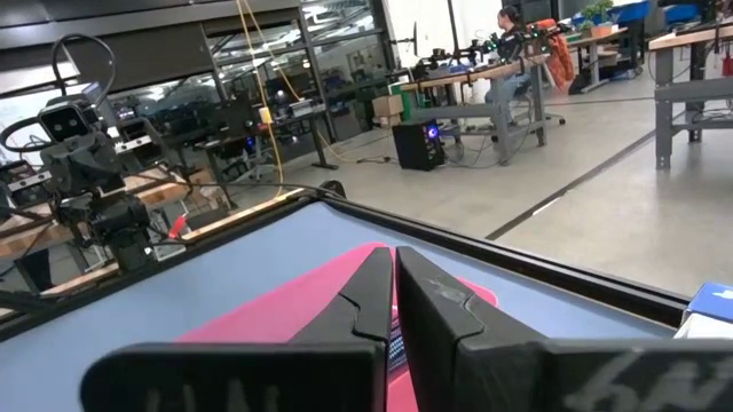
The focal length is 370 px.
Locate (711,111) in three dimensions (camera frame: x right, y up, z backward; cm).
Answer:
(257.6, 70.0, -275.3)

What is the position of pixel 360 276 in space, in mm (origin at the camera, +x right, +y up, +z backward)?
(-1, -16, -85)

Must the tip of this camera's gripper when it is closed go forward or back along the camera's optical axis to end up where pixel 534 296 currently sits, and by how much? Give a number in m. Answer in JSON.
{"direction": "forward", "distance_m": 0.251}

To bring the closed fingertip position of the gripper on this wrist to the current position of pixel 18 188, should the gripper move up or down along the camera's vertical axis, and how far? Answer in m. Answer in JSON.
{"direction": "up", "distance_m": 0.041}

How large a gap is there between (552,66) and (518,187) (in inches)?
73.87

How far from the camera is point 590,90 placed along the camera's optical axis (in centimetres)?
497.9

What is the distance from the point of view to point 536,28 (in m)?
3.440

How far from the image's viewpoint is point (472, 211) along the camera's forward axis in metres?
2.583

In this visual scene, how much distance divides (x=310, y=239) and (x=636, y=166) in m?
2.837

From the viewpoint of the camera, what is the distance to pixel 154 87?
3.895m

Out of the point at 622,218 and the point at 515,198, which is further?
the point at 515,198

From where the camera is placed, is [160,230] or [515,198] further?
[515,198]

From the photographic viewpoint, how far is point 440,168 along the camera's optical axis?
3.670 metres

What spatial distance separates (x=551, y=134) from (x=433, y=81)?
4.395 feet

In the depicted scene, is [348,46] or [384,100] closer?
[348,46]

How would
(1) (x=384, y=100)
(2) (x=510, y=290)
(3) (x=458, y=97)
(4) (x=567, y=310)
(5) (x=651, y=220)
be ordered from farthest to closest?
(1) (x=384, y=100), (3) (x=458, y=97), (5) (x=651, y=220), (2) (x=510, y=290), (4) (x=567, y=310)

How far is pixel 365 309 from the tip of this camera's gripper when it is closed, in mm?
42

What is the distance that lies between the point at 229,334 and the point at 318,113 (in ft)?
15.152

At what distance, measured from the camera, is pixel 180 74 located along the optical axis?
3894mm

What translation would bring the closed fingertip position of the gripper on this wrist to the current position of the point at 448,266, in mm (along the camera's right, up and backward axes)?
(89, -54, -338)

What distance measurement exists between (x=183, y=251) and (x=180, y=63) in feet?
12.774

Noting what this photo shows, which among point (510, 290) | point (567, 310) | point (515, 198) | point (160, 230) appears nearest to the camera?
point (567, 310)

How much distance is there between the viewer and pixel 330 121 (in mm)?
5535

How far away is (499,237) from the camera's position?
2186 millimetres

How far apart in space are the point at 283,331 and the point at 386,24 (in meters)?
5.467

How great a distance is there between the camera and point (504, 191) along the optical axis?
2.772 m

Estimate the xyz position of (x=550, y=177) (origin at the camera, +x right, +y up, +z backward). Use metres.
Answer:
(1.397, 0.210, -2.813)
